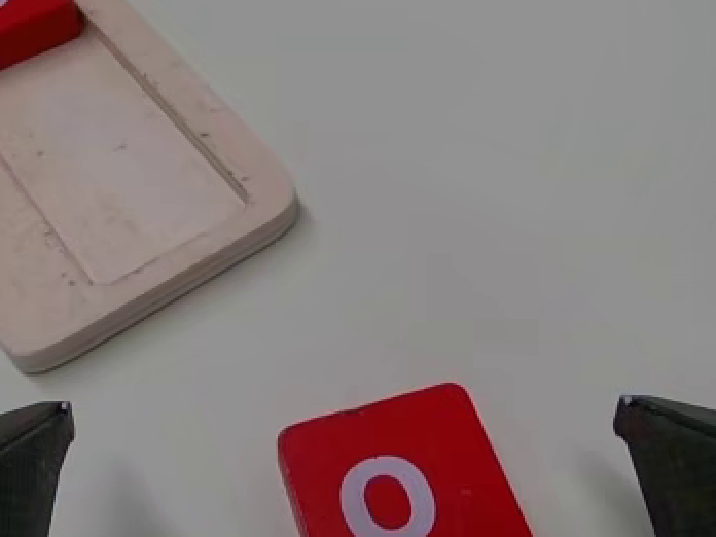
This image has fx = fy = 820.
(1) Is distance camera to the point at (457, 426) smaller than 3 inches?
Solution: No.
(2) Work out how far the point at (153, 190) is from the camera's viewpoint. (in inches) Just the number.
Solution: 6.0
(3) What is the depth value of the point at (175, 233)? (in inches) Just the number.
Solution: 5.8
